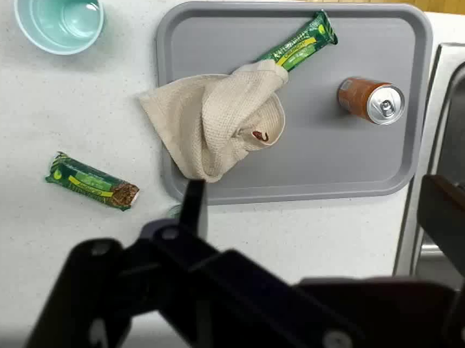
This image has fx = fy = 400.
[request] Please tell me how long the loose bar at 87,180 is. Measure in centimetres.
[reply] I'd say 13.0 cm.
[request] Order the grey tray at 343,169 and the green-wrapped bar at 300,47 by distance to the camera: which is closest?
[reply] The green-wrapped bar is closer.
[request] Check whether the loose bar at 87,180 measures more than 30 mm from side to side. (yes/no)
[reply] yes
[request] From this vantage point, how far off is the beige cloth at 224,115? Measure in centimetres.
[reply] Its depth is about 52.1 cm.
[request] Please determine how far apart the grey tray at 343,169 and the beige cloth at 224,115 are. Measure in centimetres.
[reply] About 24.7 cm, straight-line.
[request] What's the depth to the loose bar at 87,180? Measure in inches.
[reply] I'd estimate 22.9 in.
